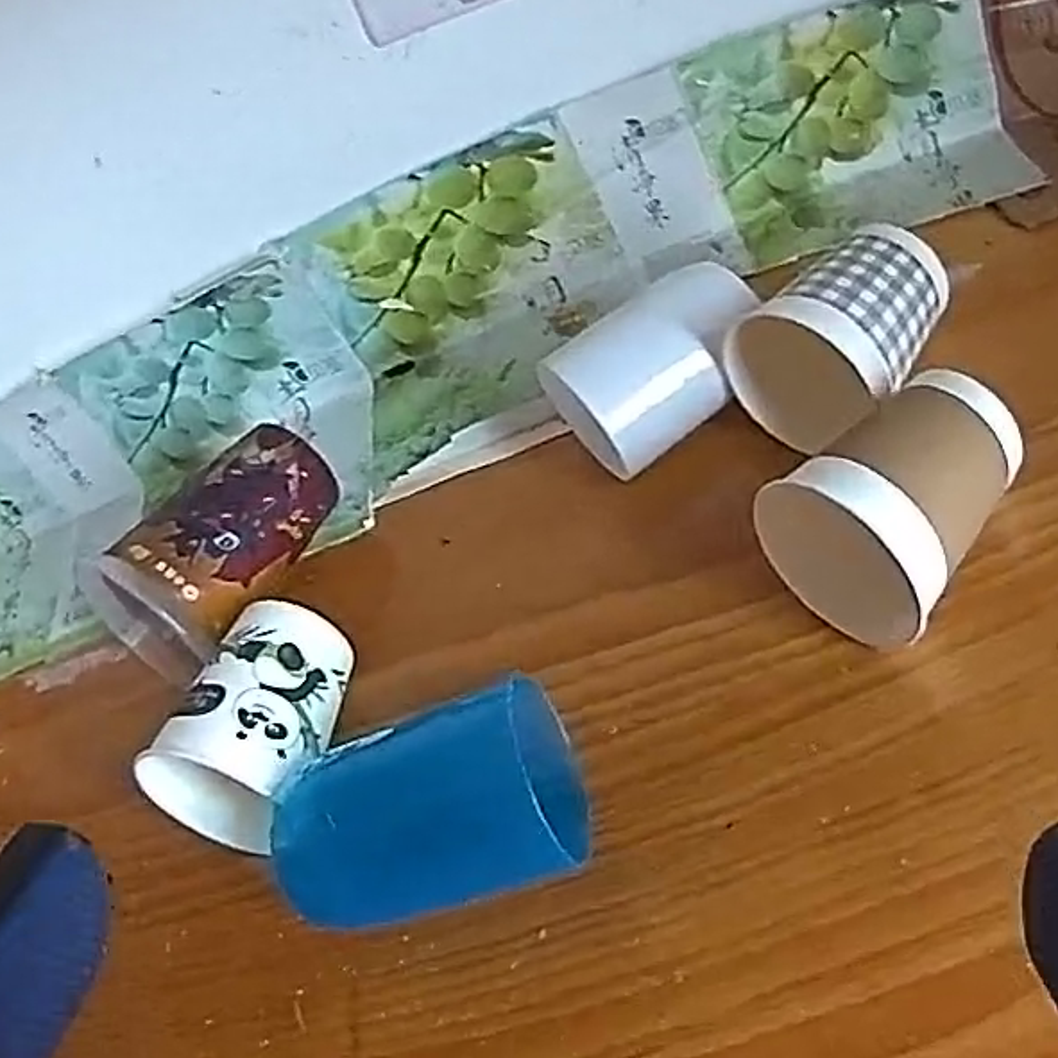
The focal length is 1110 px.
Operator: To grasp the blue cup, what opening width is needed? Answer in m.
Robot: 0.065 m
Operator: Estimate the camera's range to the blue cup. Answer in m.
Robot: 0.348 m
